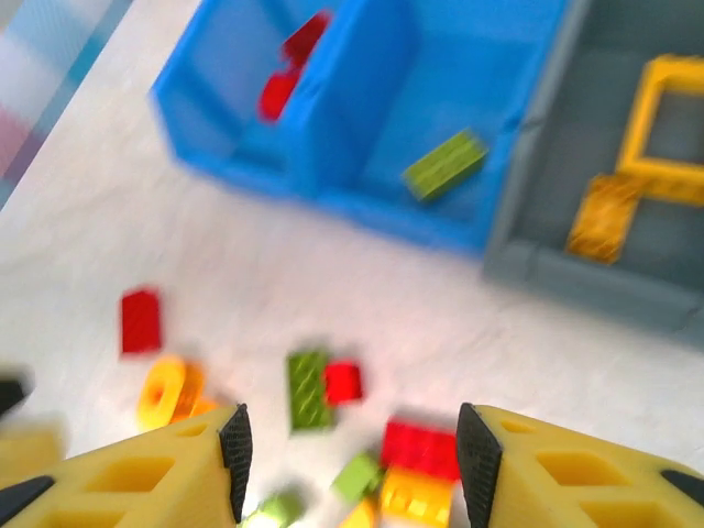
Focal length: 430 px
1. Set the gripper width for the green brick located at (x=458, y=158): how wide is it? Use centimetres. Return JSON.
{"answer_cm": 3.4}
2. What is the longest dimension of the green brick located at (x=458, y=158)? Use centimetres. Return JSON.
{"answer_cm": 6.8}
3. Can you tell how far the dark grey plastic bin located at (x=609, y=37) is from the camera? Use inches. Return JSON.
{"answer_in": 13.8}
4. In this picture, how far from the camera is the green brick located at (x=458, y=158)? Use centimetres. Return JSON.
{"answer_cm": 35.8}
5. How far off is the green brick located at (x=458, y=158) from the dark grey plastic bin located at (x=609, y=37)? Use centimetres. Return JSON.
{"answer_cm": 15.8}
